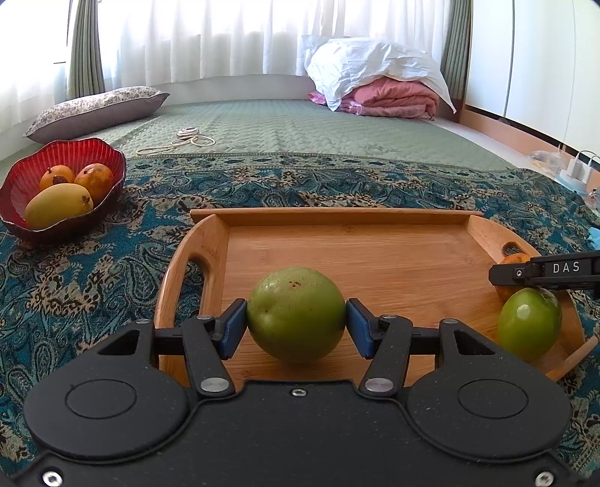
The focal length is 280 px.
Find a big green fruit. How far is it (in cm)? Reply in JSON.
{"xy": [296, 310], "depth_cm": 12.7}
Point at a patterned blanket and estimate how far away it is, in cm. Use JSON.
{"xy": [71, 295], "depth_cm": 19.4}
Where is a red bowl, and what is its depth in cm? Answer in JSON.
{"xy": [65, 229], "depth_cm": 24.6}
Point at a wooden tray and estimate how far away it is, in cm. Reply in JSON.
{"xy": [422, 266], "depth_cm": 25.9}
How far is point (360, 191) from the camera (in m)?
0.413
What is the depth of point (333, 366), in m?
0.167
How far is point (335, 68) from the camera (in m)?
1.149
